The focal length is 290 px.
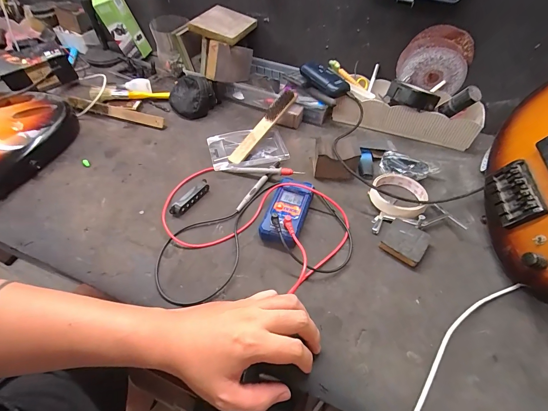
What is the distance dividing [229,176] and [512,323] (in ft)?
1.462

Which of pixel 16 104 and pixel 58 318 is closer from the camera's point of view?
pixel 58 318

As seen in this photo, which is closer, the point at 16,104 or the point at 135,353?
the point at 135,353

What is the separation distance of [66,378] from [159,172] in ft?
1.195

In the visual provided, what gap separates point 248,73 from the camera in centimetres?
64.5

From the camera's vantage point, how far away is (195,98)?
1.966 feet

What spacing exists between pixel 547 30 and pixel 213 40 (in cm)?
56.8

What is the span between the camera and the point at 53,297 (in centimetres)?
31.8

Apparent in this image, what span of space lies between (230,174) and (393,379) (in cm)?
37.7

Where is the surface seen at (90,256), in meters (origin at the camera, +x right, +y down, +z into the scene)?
(-0.258, 0.071, 0.413)

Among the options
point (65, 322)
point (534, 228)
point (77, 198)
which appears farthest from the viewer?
point (77, 198)

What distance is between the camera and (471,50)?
0.521 meters

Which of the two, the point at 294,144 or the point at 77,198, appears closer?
the point at 77,198

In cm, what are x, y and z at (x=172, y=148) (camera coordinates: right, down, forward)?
(-19.4, -11.0, 56.6)

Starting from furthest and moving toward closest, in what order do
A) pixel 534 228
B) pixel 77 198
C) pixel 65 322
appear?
1. pixel 77 198
2. pixel 534 228
3. pixel 65 322

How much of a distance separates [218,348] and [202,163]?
1.100ft

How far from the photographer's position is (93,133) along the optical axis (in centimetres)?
58.9

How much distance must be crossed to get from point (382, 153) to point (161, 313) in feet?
1.481

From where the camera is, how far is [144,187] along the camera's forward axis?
1.645 feet

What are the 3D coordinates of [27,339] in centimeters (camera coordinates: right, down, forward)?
(-23.7, 12.9, 28.3)

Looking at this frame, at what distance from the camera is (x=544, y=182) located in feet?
1.238

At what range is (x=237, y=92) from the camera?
0.662 m

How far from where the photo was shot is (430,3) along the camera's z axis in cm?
47.9
